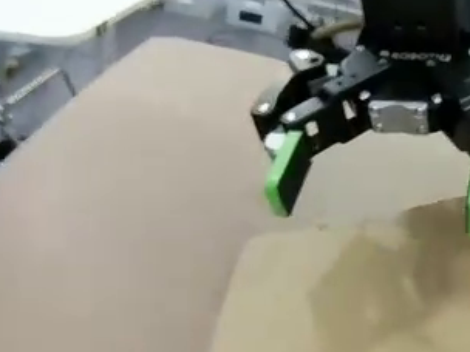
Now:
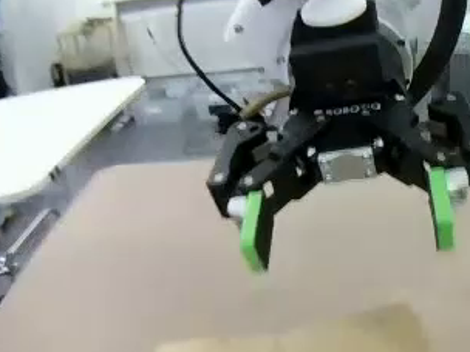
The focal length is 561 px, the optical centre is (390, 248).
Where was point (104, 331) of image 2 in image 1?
[146, 202]
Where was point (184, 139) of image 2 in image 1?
[207, 36]
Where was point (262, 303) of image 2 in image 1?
[324, 217]
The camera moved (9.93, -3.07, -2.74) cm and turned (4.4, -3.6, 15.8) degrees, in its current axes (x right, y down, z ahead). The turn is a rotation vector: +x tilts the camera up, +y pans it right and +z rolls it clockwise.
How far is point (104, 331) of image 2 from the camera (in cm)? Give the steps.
Match in image 1: (146, 202)
Lens distortion: too large to triangulate
Depth by eye ~ 50.4 cm
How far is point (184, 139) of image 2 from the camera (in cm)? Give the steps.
Match in image 1: (207, 36)
Lens distortion: too large to triangulate
Depth by eye ~ 307.3 cm
